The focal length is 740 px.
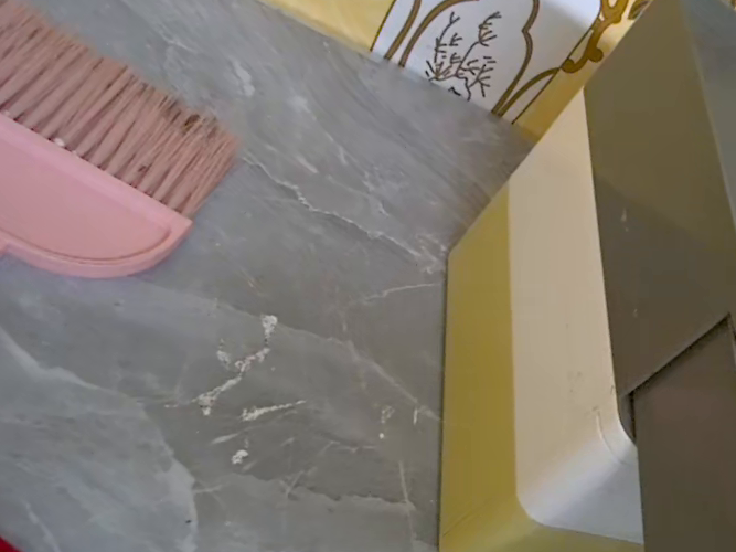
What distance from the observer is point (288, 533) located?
0.350m

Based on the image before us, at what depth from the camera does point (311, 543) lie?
35.1 cm

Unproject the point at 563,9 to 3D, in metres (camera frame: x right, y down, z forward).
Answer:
(0.143, -0.182, 0.545)

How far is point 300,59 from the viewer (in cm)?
52.2

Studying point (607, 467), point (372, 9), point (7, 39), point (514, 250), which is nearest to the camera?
point (607, 467)

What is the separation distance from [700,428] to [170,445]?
0.751 ft

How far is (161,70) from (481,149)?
210mm

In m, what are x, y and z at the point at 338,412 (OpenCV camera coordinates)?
(-0.012, 0.065, 0.393)

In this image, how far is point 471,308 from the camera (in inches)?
16.53

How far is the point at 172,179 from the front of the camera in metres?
0.419

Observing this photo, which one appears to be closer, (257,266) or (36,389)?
(36,389)

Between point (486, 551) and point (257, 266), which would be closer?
point (486, 551)

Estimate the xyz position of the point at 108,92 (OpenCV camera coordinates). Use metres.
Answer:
(-0.115, -0.080, 0.430)

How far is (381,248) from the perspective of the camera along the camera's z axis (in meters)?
0.465

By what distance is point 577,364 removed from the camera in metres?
0.298

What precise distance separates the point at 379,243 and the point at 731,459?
0.290 meters

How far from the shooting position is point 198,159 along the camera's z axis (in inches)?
17.00

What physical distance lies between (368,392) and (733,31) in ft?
0.820

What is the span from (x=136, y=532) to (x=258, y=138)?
0.722 ft

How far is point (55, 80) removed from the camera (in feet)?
1.386

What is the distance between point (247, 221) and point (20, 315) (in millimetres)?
113

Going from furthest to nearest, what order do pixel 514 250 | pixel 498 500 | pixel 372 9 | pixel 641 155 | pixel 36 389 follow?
pixel 372 9, pixel 514 250, pixel 36 389, pixel 498 500, pixel 641 155

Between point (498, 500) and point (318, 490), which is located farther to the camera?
point (318, 490)
